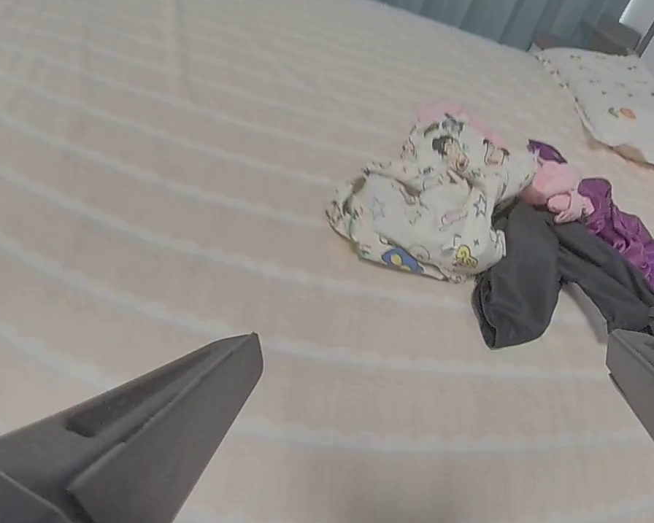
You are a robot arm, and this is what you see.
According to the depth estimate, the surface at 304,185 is 489 mm from the camera.
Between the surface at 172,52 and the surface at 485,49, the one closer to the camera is the surface at 172,52.
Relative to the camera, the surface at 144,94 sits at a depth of 539 mm.
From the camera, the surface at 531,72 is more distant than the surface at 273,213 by 512 mm.
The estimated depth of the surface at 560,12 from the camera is 1237 mm.
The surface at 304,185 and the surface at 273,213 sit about 64 mm from each other.
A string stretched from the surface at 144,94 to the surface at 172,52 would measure 151 mm.
